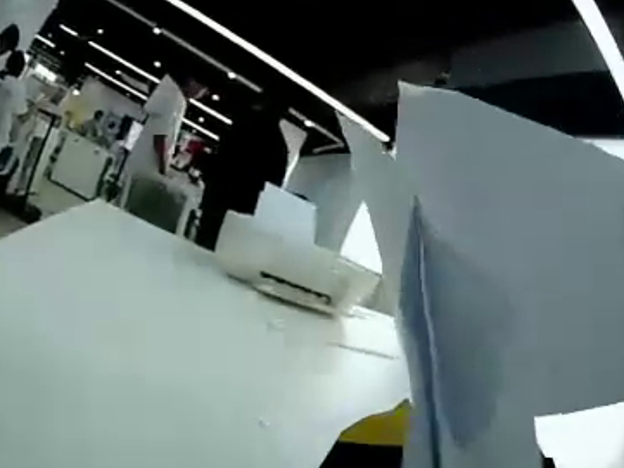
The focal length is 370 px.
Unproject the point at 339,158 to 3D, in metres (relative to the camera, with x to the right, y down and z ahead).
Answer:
(0.453, -1.317, 6.281)

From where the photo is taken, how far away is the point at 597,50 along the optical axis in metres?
1.849

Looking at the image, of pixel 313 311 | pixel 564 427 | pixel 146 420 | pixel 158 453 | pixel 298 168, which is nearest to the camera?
pixel 158 453

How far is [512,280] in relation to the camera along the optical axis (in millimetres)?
198

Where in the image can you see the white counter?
(101,392)

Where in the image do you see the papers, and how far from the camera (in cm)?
(509, 273), 19.8 cm

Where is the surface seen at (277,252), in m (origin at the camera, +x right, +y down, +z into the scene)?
(-0.089, 0.047, 0.931)

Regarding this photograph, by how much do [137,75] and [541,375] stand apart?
7.365 m

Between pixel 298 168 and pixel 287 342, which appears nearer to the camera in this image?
pixel 287 342

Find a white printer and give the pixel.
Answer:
[298,266]

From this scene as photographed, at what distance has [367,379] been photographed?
0.526 m

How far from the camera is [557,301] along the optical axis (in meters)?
0.201

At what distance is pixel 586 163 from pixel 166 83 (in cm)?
333.7

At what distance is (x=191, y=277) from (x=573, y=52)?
2962 mm

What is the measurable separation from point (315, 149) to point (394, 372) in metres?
6.650

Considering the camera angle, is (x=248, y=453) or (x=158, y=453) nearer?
(x=158, y=453)

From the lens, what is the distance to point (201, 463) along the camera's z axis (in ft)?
0.644

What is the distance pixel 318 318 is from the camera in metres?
0.865

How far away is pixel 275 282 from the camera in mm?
970

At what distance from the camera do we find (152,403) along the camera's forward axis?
24.1 cm
